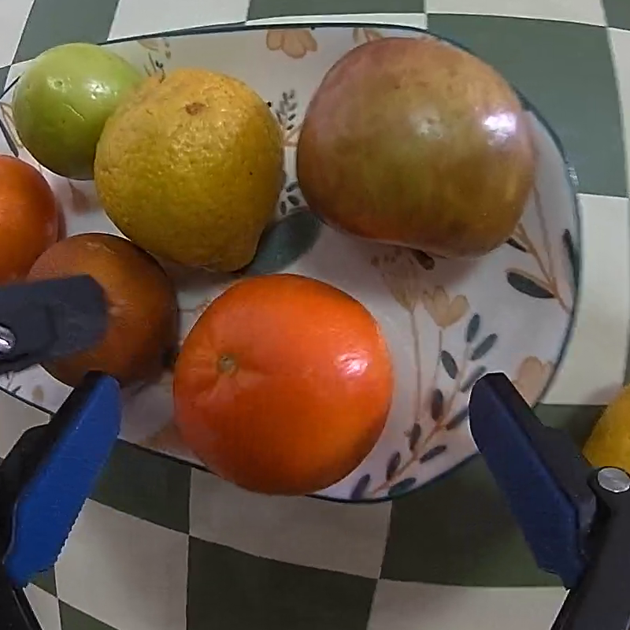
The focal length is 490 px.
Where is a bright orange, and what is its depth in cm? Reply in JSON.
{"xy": [286, 369], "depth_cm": 11.0}
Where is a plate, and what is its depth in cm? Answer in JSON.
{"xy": [456, 323], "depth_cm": 15.1}
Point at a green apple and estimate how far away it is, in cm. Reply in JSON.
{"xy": [71, 88], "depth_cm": 14.8}
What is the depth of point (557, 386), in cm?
14.6
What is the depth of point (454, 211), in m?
0.108
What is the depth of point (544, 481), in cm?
7.0
